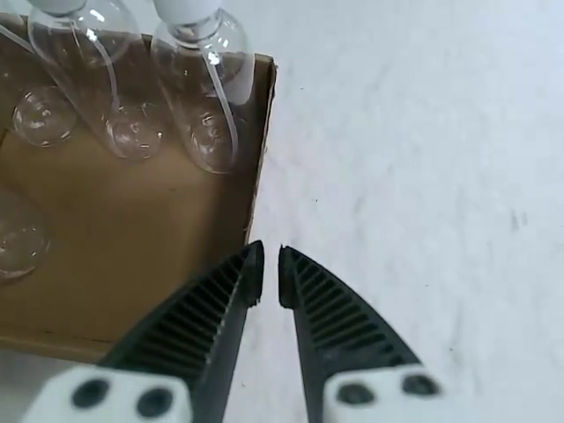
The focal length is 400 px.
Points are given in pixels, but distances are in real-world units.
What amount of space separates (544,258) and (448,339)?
7.6 cm

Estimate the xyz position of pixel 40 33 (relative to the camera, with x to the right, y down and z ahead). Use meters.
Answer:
(-0.087, -0.064, 0.147)

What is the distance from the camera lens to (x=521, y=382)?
209mm

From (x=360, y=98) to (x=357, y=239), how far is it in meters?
0.094

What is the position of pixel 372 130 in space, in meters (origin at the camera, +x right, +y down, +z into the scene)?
(0.060, -0.048, 0.251)

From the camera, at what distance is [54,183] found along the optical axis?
228 mm

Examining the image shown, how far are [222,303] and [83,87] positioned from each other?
0.131 metres

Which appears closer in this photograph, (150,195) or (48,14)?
(48,14)

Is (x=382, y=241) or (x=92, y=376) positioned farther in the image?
(x=382, y=241)

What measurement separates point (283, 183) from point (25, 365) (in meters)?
0.163

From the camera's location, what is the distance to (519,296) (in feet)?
0.728

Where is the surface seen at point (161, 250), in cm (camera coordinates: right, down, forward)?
(-6.3, 2.4, 21.9)

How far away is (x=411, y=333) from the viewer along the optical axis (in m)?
0.213

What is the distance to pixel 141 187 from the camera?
230 mm

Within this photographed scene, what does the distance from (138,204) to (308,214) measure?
97mm

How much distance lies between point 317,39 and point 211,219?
144 mm

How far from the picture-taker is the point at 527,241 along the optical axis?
23.2 centimetres

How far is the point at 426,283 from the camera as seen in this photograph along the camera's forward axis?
0.222m

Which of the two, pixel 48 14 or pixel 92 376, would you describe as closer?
pixel 92 376

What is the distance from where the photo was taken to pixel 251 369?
203 millimetres

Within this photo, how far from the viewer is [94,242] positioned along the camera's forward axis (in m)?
0.219

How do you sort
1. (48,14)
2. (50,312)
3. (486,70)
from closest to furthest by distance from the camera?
1. (48,14)
2. (50,312)
3. (486,70)

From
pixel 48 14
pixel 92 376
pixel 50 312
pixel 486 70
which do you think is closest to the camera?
pixel 92 376
